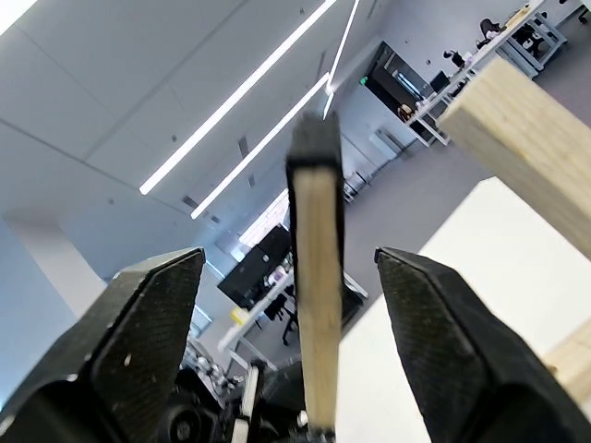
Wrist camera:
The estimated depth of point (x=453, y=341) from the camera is 58 mm.
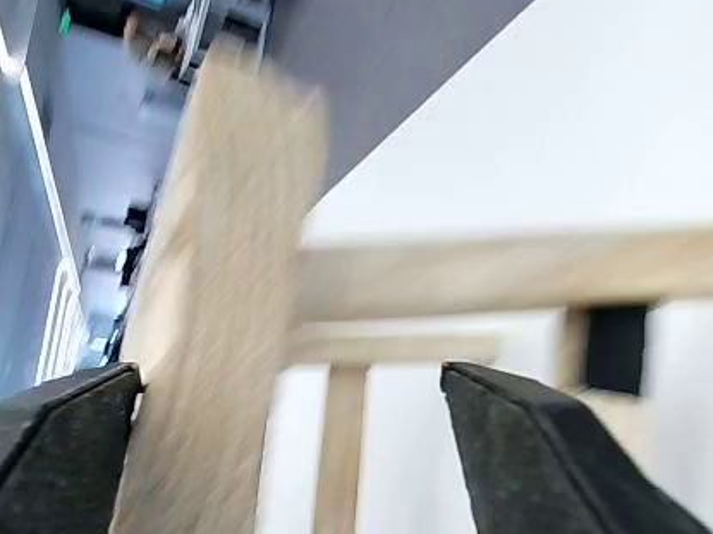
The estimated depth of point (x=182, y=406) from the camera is 91 mm.
